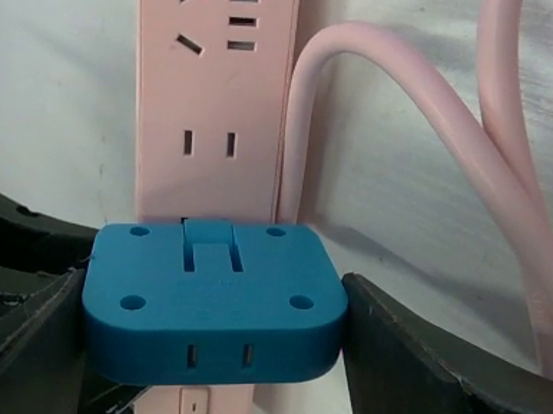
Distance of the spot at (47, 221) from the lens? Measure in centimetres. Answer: approximately 20.8 cm
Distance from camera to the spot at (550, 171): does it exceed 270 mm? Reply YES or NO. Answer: NO
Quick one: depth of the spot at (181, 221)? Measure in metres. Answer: approximately 0.175 m
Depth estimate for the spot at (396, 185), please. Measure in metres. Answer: approximately 0.162 m
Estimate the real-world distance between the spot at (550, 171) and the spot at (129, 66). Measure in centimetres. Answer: approximately 19.5 cm
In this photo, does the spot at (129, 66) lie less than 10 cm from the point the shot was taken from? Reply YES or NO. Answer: NO
